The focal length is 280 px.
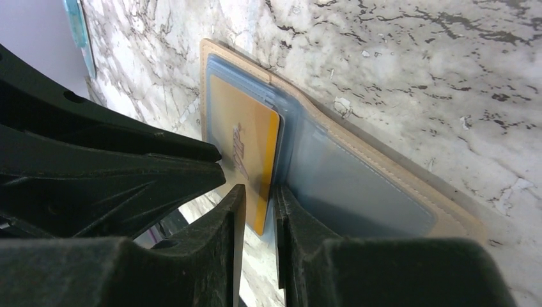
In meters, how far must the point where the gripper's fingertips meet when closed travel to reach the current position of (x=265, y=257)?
0.070

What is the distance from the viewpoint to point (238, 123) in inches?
6.00

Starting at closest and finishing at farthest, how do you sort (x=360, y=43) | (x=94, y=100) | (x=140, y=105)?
(x=360, y=43)
(x=140, y=105)
(x=94, y=100)

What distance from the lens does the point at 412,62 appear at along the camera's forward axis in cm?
8.4

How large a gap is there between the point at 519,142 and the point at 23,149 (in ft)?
0.532

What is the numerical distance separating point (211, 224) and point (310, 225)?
3.2 centimetres

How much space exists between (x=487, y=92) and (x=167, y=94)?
237 millimetres

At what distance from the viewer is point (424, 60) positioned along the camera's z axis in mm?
81

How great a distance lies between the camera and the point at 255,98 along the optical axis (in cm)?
13.8

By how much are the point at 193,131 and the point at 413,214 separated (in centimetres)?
17.8

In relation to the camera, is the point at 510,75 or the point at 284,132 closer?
the point at 510,75

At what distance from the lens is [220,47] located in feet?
0.514

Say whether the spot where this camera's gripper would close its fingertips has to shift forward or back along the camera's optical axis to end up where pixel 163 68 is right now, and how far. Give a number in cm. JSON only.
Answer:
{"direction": "forward", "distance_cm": 9.0}

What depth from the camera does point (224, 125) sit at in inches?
6.43

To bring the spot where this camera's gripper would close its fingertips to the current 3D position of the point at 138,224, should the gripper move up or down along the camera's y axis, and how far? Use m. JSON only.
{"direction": "down", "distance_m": 0.020}

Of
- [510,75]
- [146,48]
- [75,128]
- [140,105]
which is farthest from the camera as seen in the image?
[140,105]

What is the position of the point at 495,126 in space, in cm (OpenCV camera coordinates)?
(5.9, -0.8, 7.3)

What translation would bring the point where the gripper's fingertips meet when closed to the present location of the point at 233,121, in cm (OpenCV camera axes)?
(-1.5, -3.7, 0.7)

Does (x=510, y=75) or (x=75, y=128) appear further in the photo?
(x=75, y=128)

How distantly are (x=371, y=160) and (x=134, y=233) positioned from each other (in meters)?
0.130

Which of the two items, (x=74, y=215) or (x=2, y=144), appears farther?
(x=74, y=215)

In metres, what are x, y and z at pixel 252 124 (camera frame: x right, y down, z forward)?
(-0.011, -0.016, 0.144)

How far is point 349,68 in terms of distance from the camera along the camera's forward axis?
0.101 metres

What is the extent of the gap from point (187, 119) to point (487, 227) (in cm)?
20.7

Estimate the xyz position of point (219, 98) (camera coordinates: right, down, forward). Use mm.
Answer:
(-31, -33, 160)

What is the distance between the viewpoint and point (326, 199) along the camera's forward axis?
4.99 inches

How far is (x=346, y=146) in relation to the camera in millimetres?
111
